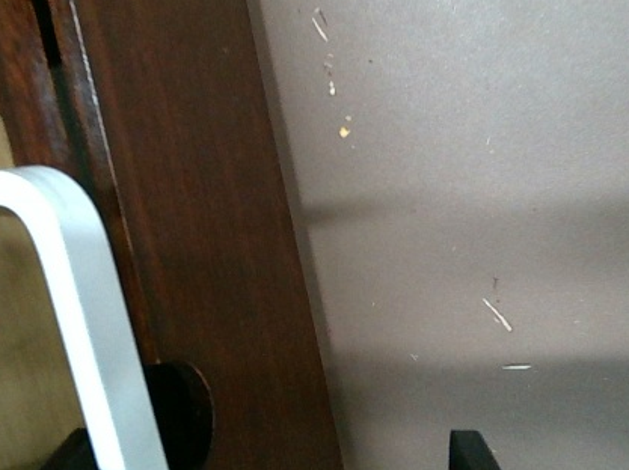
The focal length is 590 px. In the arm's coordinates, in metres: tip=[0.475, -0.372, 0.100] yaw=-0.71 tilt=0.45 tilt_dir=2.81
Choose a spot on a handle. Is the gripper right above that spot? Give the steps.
Handle: at (55, 208)
Where the gripper would land: (391, 306)
Gap right in the image ≈ -0.028 m
Gap up in the image ≈ 0.075 m
Image right, in the arm's axes = (cos(yaw), sin(yaw)) = (cos(-0.71), sin(-0.71)) = (0.758, -0.652)
Image up, in the arm's axes = (-sin(yaw), cos(yaw)) = (0.652, 0.758)
Move = gap right · image right + gap up · image up = -0.028 · (0.758, -0.652) + 0.075 · (0.652, 0.758) = (0.028, 0.075) m
Target = tip + move = (0.475, -0.372) + (0.028, 0.075) = (0.503, -0.297) m
Distance to move = √(0.028² + 0.075²) = 0.080 m
Lined up (within 0.02 m)? 0.080 ≥ 0.02, so no
